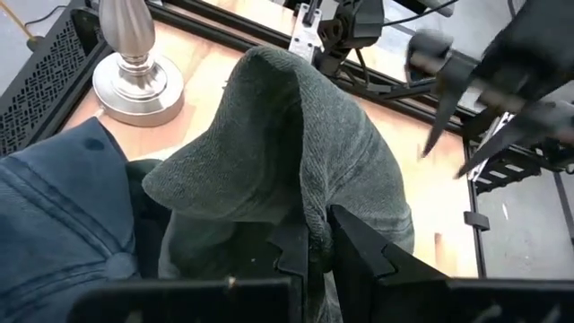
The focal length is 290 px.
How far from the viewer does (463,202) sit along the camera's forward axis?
58.1 centimetres

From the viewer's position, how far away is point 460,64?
258 millimetres

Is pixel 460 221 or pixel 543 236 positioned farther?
pixel 543 236

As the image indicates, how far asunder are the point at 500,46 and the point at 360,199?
0.697ft

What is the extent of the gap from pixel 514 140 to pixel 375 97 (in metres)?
0.388

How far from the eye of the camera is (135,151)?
42.6 cm

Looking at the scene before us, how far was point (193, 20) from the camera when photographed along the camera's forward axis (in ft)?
1.788

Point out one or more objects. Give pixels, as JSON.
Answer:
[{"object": "blue hat", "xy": [54, 206]}]

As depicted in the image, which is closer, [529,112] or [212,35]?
[529,112]

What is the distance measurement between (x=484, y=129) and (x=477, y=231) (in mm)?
219

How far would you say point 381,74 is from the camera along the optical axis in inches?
25.04

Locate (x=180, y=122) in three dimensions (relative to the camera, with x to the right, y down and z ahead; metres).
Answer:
(-0.175, -0.068, 0.467)

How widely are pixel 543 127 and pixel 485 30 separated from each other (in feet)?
9.725

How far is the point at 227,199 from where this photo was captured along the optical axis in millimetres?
130

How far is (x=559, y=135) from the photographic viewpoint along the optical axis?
0.800 ft

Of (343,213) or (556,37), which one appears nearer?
(343,213)

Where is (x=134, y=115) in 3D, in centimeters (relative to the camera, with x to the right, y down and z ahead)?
(-22.7, -7.2, 42.4)

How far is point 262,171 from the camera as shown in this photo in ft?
0.410
